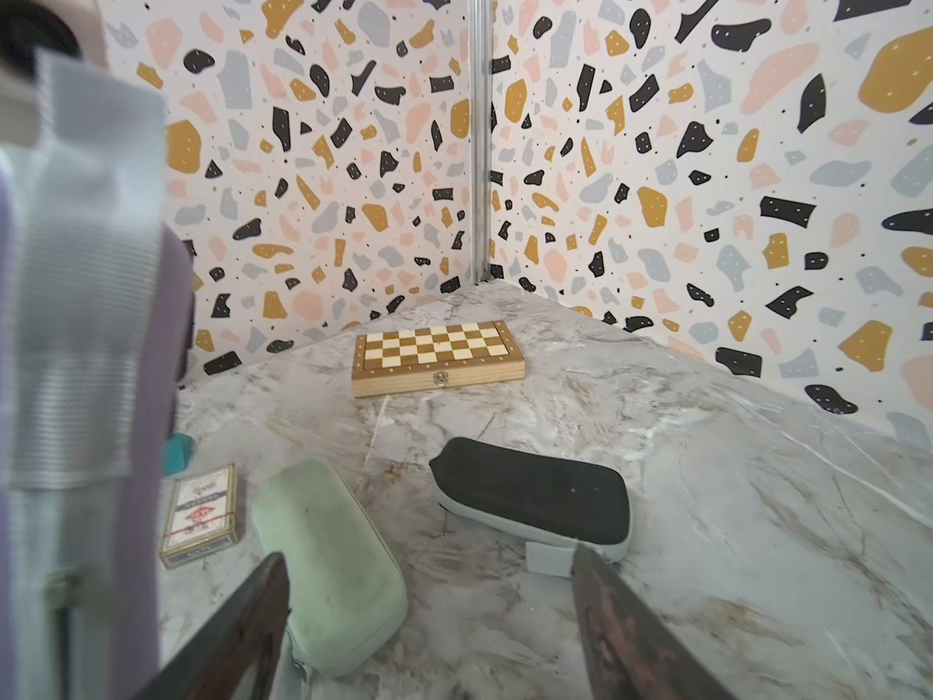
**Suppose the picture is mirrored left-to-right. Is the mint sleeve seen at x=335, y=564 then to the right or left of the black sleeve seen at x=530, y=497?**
right

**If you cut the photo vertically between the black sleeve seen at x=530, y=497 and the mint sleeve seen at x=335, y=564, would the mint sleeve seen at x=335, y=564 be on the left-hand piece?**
yes

